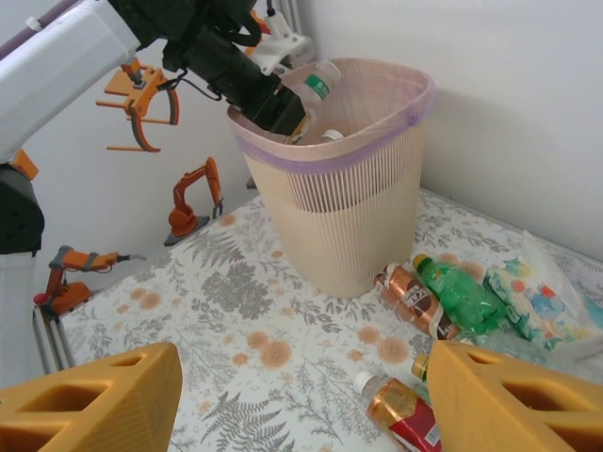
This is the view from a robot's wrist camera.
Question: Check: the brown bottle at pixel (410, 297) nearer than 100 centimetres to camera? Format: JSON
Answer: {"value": true}

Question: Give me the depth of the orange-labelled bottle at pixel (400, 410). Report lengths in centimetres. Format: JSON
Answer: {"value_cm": 41.4}

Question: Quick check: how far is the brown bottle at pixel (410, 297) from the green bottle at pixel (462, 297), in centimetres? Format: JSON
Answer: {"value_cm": 7.0}

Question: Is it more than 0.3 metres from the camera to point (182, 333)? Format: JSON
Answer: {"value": true}

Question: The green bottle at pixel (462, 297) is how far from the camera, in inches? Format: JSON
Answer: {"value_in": 20.2}

